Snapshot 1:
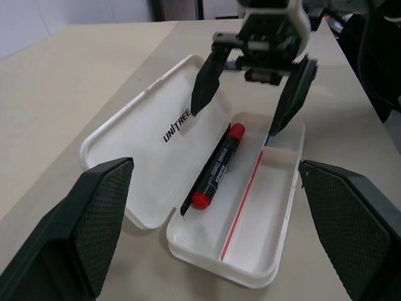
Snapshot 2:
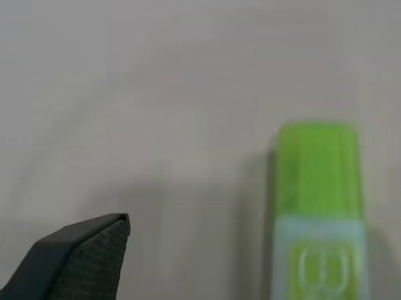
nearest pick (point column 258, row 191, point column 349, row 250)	point column 349, row 250
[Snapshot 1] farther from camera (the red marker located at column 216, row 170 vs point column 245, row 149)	point column 245, row 149
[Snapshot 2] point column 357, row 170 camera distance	4.8 inches
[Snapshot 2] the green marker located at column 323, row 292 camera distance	4.0 inches
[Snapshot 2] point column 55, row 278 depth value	2.7 inches
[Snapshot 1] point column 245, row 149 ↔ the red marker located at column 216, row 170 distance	2.2 inches
